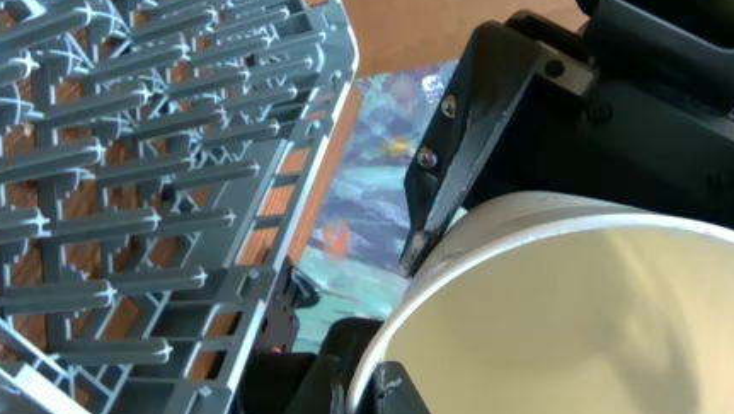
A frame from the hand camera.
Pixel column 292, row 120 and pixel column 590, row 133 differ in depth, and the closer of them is pixel column 590, row 133.
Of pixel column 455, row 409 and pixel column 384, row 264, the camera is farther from pixel column 384, row 264.
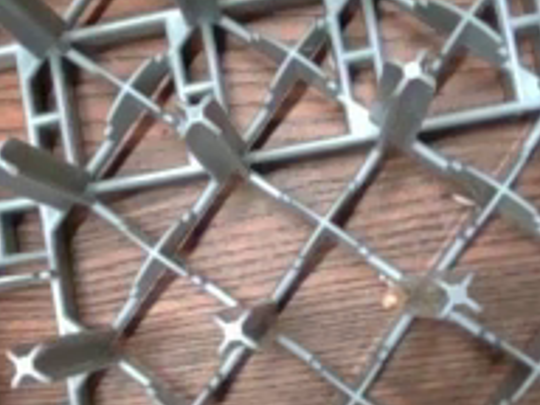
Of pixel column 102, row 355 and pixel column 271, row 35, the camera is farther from pixel column 271, row 35.
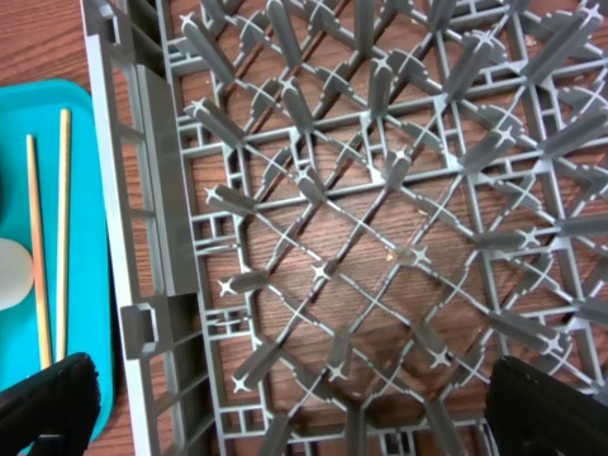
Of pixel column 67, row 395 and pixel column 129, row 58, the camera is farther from pixel column 129, row 58.
